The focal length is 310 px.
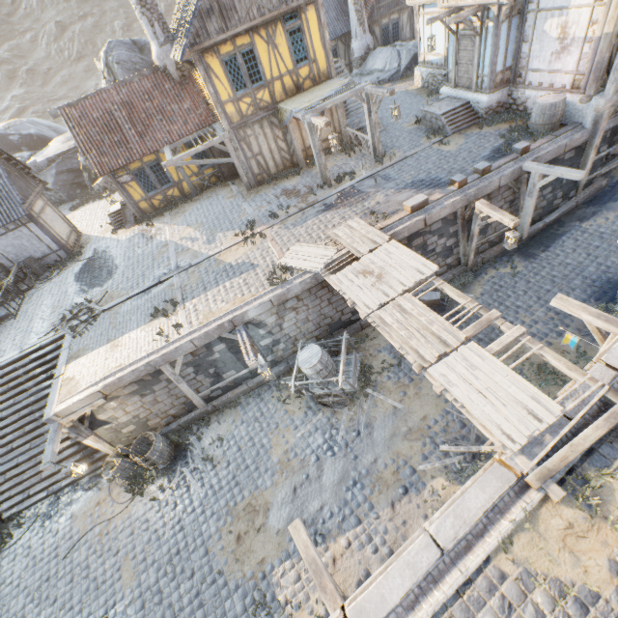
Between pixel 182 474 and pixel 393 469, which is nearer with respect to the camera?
pixel 393 469

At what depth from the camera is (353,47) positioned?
23.2 meters

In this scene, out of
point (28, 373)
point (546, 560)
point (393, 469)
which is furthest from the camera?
point (28, 373)

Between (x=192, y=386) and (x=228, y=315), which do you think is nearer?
(x=228, y=315)

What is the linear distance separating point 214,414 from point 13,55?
84.9 meters

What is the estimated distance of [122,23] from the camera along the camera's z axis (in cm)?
5803

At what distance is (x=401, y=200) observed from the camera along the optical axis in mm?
11766

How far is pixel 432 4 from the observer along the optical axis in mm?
16125

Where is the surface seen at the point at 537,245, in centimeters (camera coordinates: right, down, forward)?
(931, -258, 1259)

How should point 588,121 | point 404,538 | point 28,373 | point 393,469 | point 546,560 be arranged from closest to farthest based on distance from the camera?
point 546,560, point 404,538, point 393,469, point 588,121, point 28,373

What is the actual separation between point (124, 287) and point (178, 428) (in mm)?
6586

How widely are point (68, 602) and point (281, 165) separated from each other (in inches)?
729

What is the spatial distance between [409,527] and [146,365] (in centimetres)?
882

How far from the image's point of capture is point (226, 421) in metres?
11.4

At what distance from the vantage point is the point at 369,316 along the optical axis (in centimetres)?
830

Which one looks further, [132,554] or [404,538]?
[132,554]

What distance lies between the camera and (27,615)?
9.05m

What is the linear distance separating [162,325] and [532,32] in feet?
57.3

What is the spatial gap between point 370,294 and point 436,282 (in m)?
1.80

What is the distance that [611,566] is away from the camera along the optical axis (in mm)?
4309

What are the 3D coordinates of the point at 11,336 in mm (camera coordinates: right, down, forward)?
(-13053, 1206, 13539)

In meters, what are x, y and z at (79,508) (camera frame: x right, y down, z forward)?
(-8.03, 6.98, 10.82)

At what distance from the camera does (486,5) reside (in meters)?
11.8
